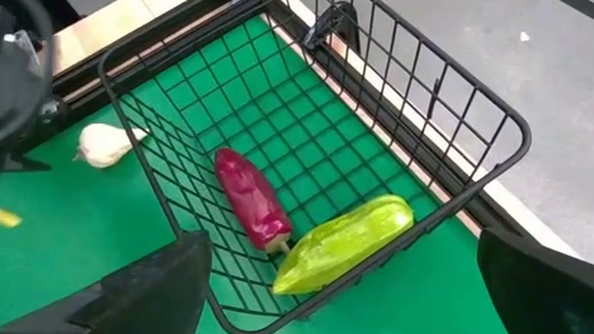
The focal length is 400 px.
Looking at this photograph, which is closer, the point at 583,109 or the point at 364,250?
the point at 364,250

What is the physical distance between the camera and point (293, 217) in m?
0.387

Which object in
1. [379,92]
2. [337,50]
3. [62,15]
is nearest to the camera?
[379,92]

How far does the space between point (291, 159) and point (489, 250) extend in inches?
12.87

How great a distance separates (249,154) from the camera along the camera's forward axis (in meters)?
0.434

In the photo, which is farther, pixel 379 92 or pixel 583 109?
pixel 583 109

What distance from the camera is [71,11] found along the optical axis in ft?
3.796

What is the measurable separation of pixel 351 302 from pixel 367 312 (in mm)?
16

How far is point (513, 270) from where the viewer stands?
88 mm

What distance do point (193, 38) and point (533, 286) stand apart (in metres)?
0.525

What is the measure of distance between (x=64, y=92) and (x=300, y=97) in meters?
0.304

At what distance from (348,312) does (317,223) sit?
0.088 meters

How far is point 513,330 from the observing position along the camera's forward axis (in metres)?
0.089

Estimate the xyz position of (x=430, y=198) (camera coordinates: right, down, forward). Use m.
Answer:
(0.126, 0.030, 0.367)

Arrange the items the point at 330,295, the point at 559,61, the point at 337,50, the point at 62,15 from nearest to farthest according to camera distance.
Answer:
1. the point at 330,295
2. the point at 337,50
3. the point at 62,15
4. the point at 559,61

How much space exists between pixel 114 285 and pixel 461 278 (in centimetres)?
31.6

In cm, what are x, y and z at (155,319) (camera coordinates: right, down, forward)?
(-2.7, 3.0, 7.7)

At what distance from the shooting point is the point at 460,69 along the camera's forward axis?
26.3 centimetres

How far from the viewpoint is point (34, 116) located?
0.958ft

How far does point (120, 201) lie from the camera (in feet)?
1.430

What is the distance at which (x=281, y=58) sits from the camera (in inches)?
18.64

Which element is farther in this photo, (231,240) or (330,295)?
(231,240)

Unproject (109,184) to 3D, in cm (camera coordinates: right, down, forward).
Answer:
(-20.9, 1.9, 45.0)
